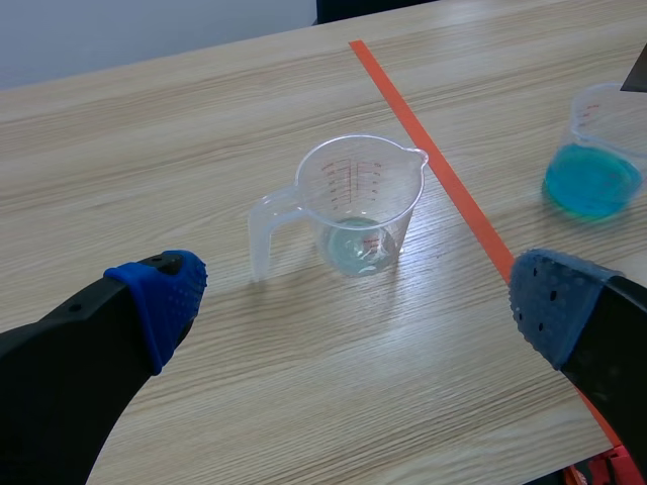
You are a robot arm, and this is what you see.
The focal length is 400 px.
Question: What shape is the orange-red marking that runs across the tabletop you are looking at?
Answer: It is a long, narrow, straight strip.

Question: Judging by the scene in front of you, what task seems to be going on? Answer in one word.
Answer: Pouring

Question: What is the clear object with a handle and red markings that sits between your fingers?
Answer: A plastic measuring cup

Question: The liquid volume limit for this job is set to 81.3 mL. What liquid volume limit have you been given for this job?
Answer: 81.3 mL

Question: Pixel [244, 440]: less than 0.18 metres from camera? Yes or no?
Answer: No.

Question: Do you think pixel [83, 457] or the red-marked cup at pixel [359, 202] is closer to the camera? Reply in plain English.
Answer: Pixel [83, 457] is nearer.

